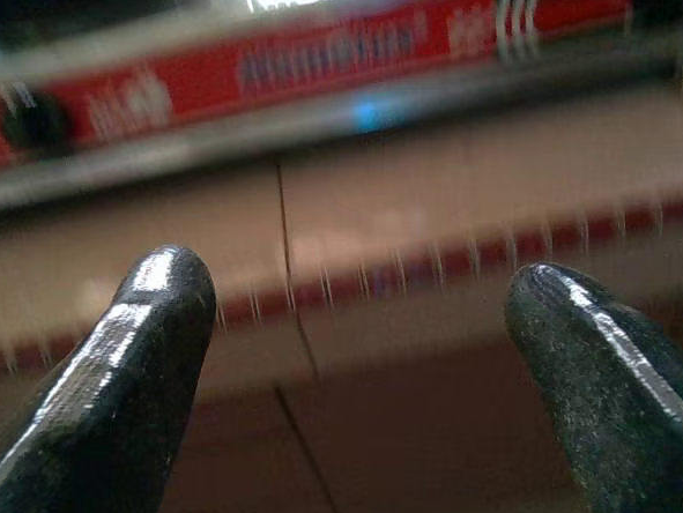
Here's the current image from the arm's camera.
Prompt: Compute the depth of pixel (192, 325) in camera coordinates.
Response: I'd say 8.5 cm.

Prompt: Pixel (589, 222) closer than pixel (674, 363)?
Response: No.

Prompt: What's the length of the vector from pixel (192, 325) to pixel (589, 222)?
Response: Around 23.4 cm.

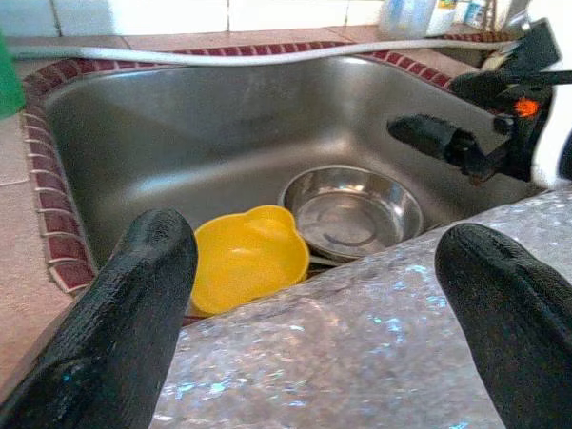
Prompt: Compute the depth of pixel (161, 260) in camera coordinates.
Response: I'd say 8.0 cm.

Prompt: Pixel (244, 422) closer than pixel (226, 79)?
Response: Yes.

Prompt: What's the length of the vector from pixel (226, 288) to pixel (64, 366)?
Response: Around 26.4 cm.

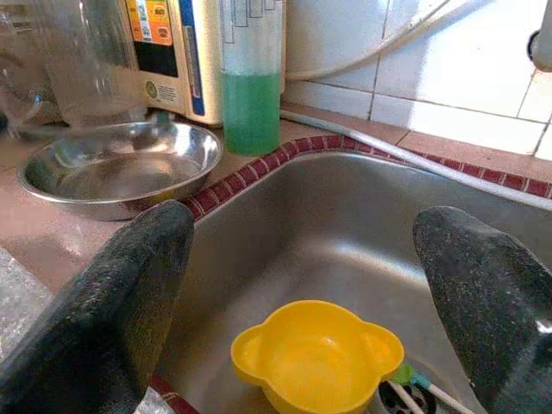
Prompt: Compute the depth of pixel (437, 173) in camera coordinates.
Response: I'd say 35.5 cm.

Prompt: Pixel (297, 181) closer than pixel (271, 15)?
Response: No.

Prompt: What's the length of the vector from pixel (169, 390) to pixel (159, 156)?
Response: Around 23.7 cm.

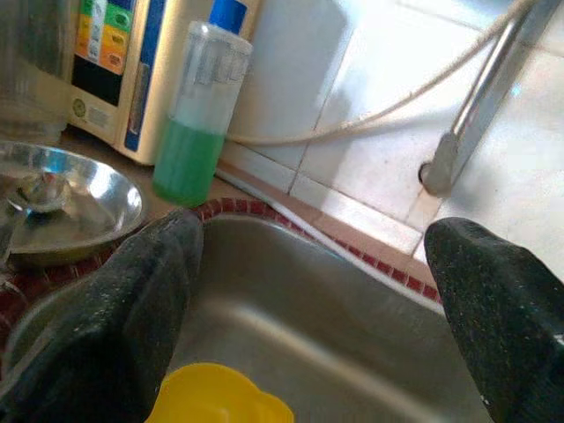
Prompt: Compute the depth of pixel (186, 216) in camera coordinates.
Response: I'd say 9.0 cm.

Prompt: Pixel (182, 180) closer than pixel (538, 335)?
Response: No.

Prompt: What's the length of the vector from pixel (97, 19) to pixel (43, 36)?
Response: Around 5.4 cm.

